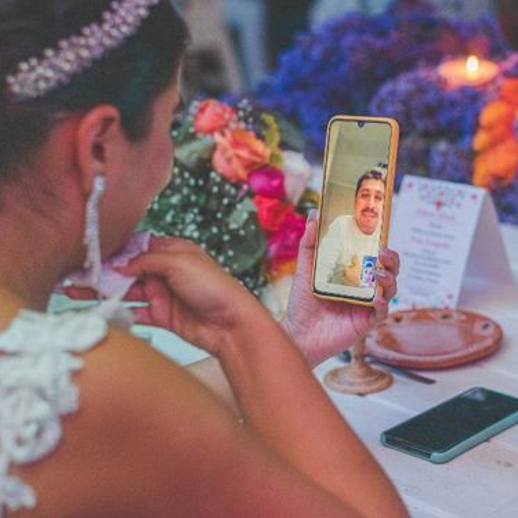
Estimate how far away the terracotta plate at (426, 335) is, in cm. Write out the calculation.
Edge pixels: (366, 339), (503, 339)
Real size ≈ 22.4 cm
Size in the image = 503 − 366 = 137 px
Focal length ≈ 1100 px
Distance from the camera = focal length × real size ÷ size in the image = 1100 × 22.4 ÷ 137 = 179.9 cm
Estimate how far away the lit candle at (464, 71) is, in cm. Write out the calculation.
Edge pixels: (439, 77), (498, 65)
Real size ≈ 14.2 cm
Size in the image = √((498 − 439)² + (77 − 65)²) = 60 px
Distance from the camera = focal length × real size ÷ size in the image = 1100 × 14.2 ÷ 60 = 260.3 cm
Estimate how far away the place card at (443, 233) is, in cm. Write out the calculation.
Edge pixels: (450, 182), (450, 308)
Real size ≈ 22.7 cm
Size in the image = 308 − 182 = 126 px
Distance from the camera = focal length × real size ÷ size in the image = 1100 × 22.7 ÷ 126 = 198.2 cm
